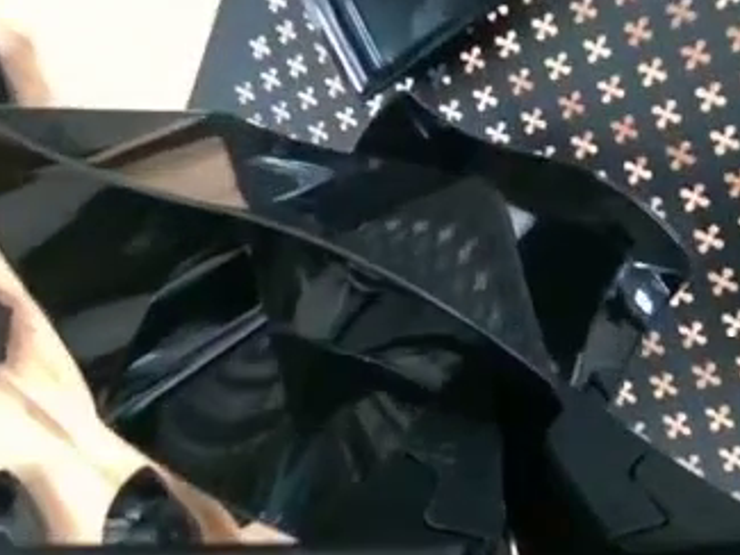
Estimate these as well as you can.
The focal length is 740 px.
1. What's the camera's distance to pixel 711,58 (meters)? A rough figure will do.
It's about 0.17 meters away.
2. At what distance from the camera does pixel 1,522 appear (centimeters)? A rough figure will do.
About 59 centimeters from the camera.
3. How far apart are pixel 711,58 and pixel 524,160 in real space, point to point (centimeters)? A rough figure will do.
Approximately 6 centimeters.
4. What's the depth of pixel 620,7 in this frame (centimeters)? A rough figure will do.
I'd estimate 18 centimeters.
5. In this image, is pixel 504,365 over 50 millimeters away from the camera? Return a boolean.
true
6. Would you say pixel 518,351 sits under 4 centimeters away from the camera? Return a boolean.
false
